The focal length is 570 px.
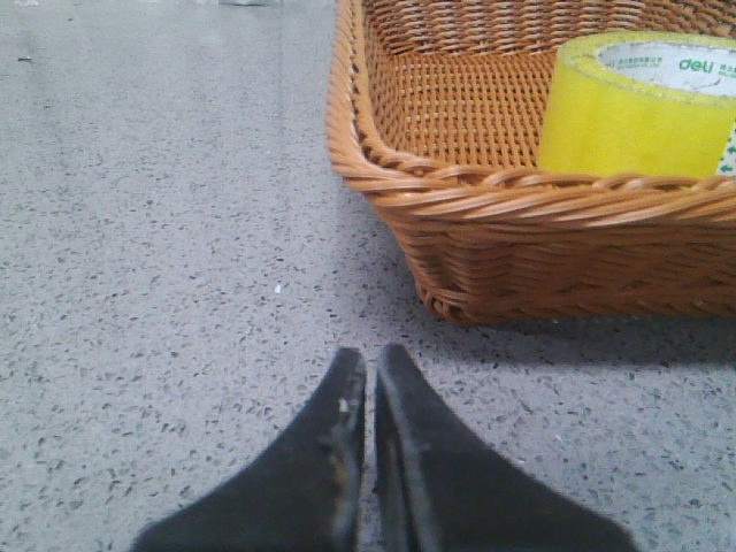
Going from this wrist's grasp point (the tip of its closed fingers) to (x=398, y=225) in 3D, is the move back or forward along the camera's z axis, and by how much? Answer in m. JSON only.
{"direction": "forward", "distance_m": 0.041}

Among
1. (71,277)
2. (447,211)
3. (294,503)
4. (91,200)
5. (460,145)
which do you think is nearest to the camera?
(294,503)

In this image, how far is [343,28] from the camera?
0.890 ft

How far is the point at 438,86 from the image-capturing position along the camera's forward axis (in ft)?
1.195

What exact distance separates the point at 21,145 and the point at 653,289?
31.5 centimetres

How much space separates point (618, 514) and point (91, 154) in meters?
0.288

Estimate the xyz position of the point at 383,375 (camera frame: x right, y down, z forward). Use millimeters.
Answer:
(3, 21, 99)

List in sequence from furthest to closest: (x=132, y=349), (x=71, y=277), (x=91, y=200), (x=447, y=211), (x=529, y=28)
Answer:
(x=529, y=28)
(x=91, y=200)
(x=71, y=277)
(x=132, y=349)
(x=447, y=211)

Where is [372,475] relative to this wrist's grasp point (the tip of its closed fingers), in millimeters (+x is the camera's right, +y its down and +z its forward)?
(1, 27, 36)

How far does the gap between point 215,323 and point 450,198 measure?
102mm

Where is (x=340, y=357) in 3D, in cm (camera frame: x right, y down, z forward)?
(-0.5, 1.9, 10.6)

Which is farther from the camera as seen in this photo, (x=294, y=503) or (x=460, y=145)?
(x=460, y=145)

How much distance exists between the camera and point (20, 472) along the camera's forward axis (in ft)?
0.496

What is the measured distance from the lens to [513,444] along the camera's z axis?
160 mm

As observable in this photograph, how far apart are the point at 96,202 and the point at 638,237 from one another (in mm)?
228

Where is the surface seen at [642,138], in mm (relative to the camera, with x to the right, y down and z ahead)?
(98, -41, 204)

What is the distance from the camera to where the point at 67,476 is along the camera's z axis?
15.0 cm

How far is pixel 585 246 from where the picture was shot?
0.159 metres

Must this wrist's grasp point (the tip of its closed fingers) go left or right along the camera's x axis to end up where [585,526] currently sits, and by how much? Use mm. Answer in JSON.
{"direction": "right", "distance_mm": 21}

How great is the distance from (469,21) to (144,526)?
382mm

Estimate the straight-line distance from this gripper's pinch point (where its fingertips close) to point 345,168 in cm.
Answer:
6.5

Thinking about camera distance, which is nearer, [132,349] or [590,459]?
[590,459]

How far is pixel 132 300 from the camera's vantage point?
0.207m

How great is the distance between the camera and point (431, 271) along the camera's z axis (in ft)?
0.580

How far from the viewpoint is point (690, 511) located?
14.5cm

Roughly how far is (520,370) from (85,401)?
133mm
